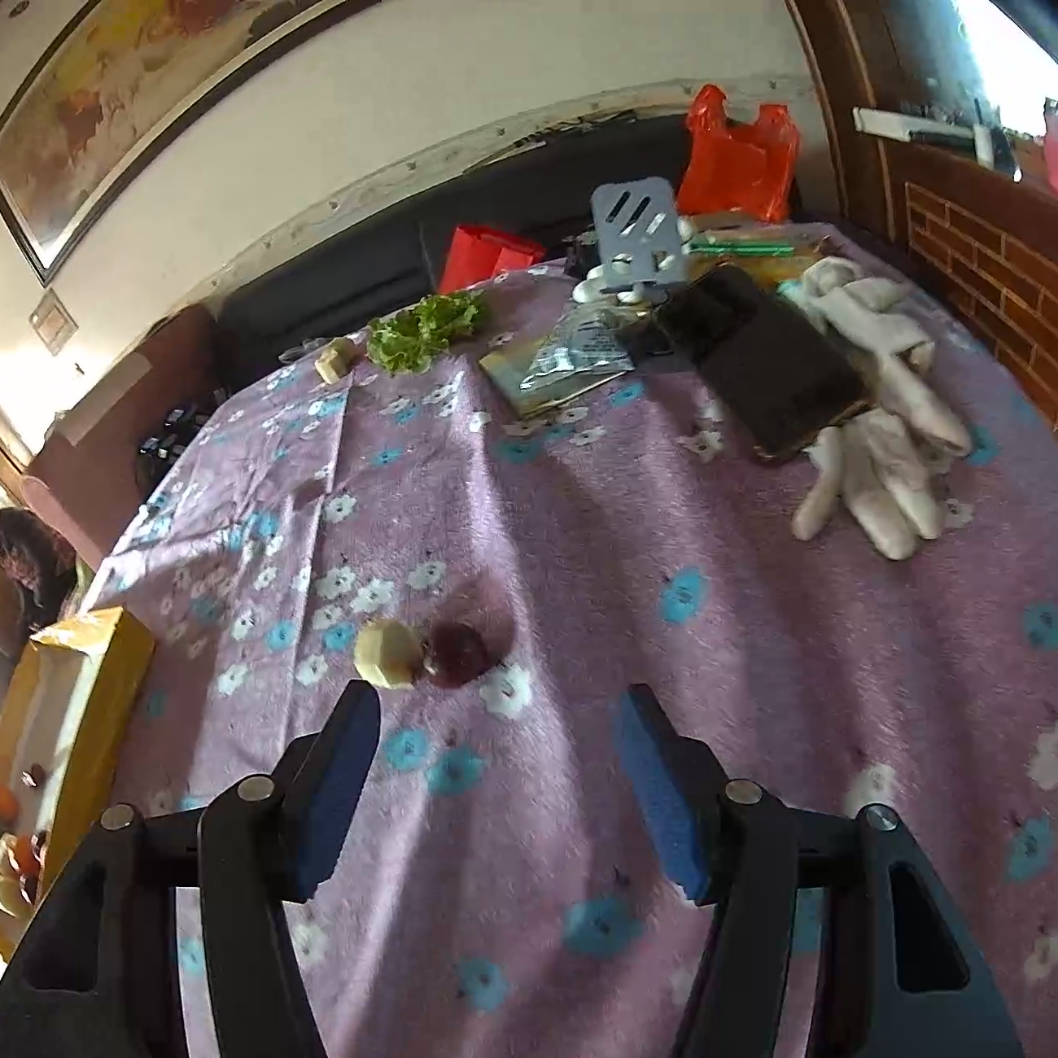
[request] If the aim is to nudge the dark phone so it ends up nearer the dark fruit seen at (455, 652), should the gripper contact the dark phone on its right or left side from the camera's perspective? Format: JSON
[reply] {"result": "right"}
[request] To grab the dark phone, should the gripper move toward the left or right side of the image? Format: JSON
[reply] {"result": "right"}
